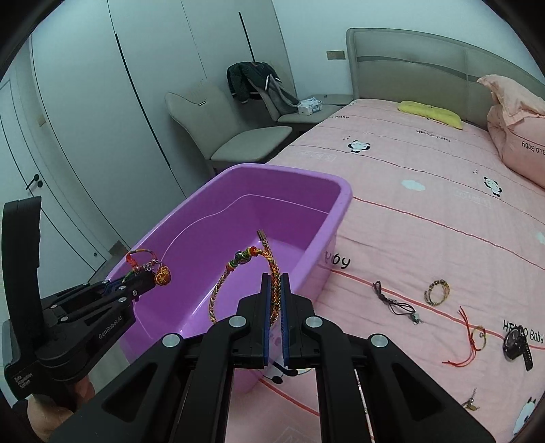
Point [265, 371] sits 0.287 m from the camera.
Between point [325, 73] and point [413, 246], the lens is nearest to point [413, 246].
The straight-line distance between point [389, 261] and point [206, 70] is 1.505 m.
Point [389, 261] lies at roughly 0.378 m from the camera.
